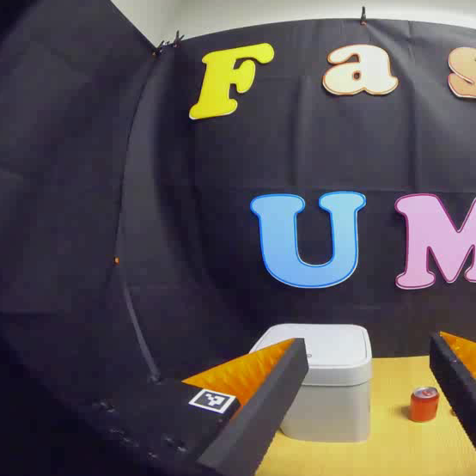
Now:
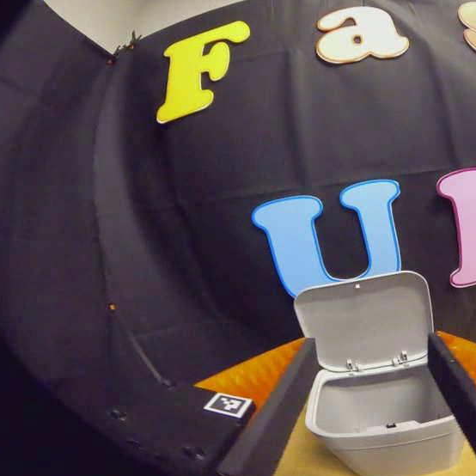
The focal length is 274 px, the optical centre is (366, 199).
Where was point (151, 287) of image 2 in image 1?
[156, 248]
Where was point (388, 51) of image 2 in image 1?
[379, 88]
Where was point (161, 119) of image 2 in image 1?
[192, 115]
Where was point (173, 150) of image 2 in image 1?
[197, 141]
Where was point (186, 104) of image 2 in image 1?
[214, 107]
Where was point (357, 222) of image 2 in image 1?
[328, 222]
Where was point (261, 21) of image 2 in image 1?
[284, 46]
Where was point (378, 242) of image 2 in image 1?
[342, 241]
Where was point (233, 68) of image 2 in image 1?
[256, 84]
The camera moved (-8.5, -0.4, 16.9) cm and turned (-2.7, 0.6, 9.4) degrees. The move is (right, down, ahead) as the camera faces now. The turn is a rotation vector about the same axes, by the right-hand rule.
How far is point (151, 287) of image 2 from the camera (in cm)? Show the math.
Same point in image 1: (156, 248)
Lens distortion: too large to triangulate
Estimated depth ≈ 52.6 cm
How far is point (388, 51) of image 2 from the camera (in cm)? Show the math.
Same point in image 1: (379, 88)
Lens distortion: too large to triangulate
Estimated depth ≈ 58.1 cm
